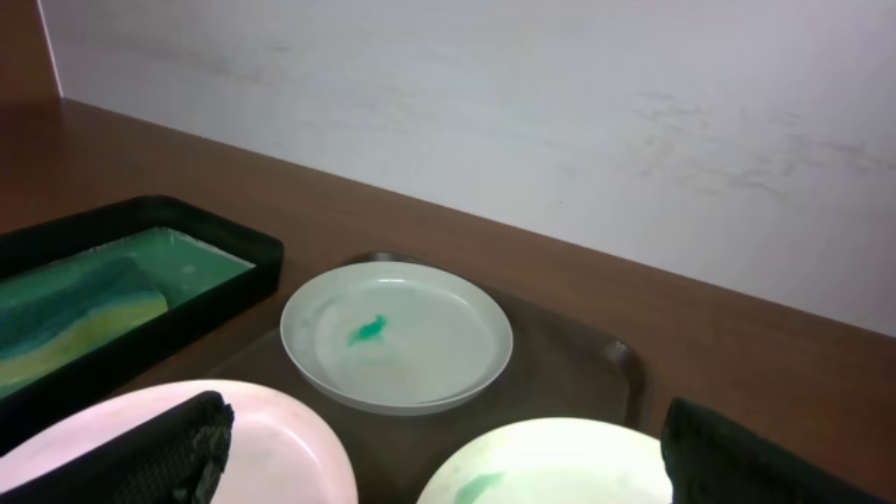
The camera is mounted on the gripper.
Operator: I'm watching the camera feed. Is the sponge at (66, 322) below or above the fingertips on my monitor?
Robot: Above.
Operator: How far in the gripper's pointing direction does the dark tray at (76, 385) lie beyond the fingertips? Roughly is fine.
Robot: 0.14 m.
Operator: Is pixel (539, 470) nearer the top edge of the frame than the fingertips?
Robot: No.
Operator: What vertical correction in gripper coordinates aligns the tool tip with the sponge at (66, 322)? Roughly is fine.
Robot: 0.10 m down.
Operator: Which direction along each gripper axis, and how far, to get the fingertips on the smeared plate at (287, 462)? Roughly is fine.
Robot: 0.09 m left, 0.15 m down, 0.12 m forward.
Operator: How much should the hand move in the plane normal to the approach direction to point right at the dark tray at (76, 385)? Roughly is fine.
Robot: 0.22 m left, 0.11 m down.
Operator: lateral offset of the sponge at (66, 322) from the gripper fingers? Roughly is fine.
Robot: 0.26 m left.
